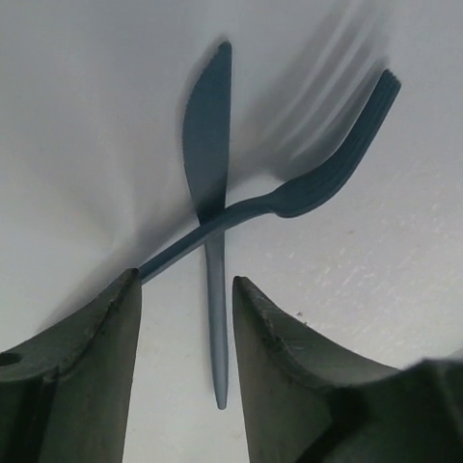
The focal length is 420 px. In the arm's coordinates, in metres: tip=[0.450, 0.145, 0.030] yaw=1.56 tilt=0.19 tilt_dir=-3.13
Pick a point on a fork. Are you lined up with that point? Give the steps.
Fork: pixel (306, 192)
Going straight down, the gripper lands at: (183, 260)
Gap right in the image ≈ 0.041 m
Gap up in the image ≈ 0.032 m
Image right, in the arm's axes = (cos(yaw), sin(yaw)) = (cos(1.56), sin(1.56)) = (0.011, 1.000)
Image up, in the arm's axes = (-sin(yaw), cos(yaw)) = (-1.000, 0.011)
Move = gap right × image right + gap up × image up = 0.041 × (0.011, 1.000) + 0.032 × (-1.000, 0.011) = (-0.032, 0.041) m
Target = tip + move = (0.450, 0.145) + (-0.032, 0.041) = (0.418, 0.186) m
Length of the move = √((-0.032)² + 0.041²) = 0.052 m
Lined up (within 0.02 m)? 0.052 ≥ 0.02, so no
